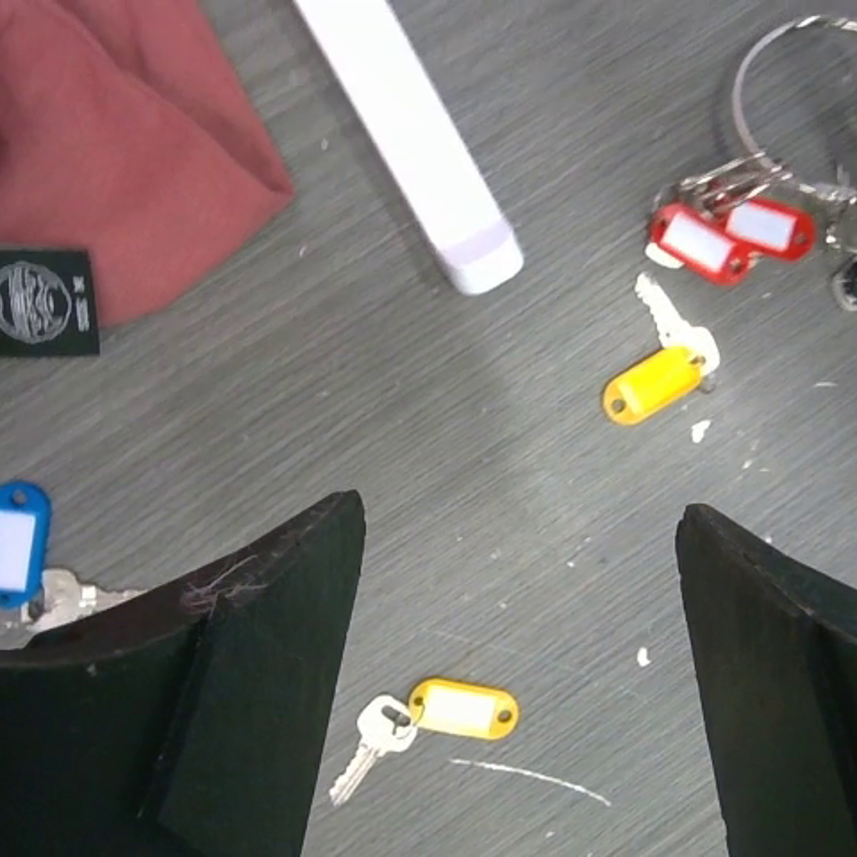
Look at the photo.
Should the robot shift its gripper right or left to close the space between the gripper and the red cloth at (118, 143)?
Left.
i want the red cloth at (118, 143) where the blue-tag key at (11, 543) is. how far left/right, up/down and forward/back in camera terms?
57 mm to the left, 141 mm down, 27 mm forward.
